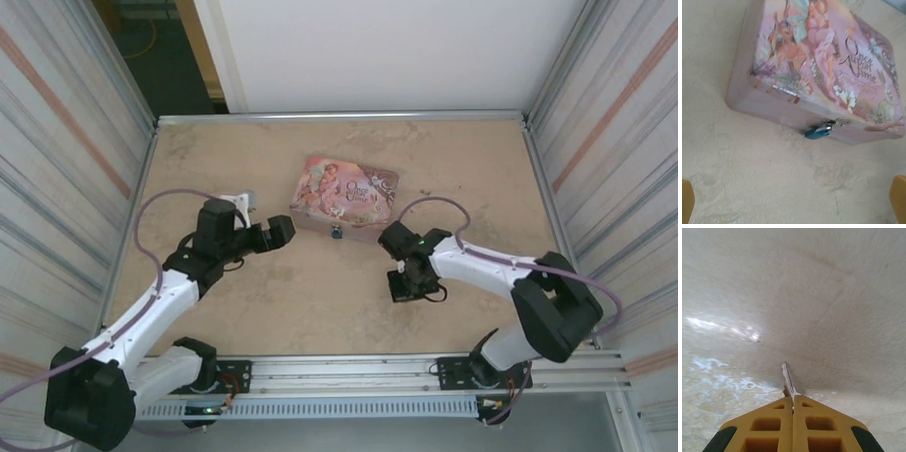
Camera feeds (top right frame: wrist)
Up or down relative to the camera picture to get the arm pointing at the pink illustrated tin seen at column 830, row 69? Tell me briefly. -> Up.
The tiny blue padlock seen at column 818, row 132: nearer than 10 cm to the end effector's fingertips? Write 1 for yes and 0 for no. -> 0
So is the pink illustrated tin seen at column 830, row 69 left of the fingers, or right of them? Tell me briefly. -> That's right.
How deep is the pink illustrated tin seen at column 830, row 69 relative to the fingertips, in the gripper's pointing direction, in cm? Tell me briefly. -> 16.3 cm along the approach axis.
